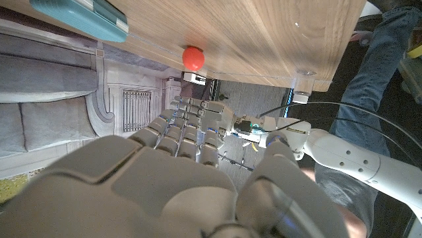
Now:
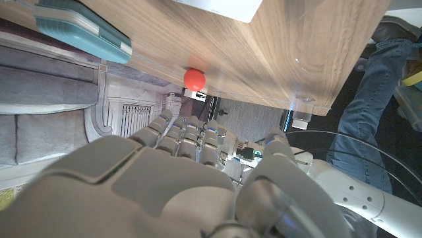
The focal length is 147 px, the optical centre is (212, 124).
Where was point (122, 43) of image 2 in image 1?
[117, 20]
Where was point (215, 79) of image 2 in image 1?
[215, 58]
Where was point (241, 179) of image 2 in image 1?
[241, 160]
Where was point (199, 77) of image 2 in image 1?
[198, 56]
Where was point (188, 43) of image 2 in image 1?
[185, 14]
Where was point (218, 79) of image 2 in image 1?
[218, 57]
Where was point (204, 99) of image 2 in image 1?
[203, 82]
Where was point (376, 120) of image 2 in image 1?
[379, 95]
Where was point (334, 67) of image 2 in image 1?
[335, 30]
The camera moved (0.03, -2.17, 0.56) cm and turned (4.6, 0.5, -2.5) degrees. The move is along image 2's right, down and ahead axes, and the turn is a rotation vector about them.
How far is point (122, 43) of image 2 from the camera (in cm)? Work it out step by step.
Same point in image 1: (117, 20)
Lens distortion: small, but non-square pixels can throw off triangulation
Depth by eye ~ 26.7 cm
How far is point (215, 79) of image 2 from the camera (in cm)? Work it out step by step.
Same point in image 1: (215, 58)
Lens distortion: small, but non-square pixels can throw off triangulation
Depth by eye ~ 45.1 cm
